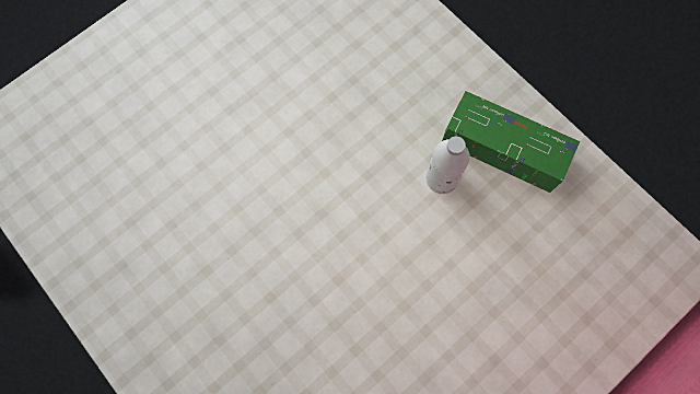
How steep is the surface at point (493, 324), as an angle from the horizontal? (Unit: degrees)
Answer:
about 0°
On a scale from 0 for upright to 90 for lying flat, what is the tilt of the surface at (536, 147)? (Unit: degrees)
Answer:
about 90°
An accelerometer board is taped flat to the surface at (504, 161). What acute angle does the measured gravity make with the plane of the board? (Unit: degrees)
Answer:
about 1°
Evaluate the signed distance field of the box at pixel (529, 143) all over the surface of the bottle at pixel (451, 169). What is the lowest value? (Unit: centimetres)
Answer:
about 3.6cm
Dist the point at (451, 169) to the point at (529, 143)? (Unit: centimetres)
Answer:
about 18.5cm
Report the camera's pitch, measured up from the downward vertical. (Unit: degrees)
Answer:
about 16°
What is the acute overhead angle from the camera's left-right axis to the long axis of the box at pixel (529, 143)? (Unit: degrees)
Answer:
about 27°
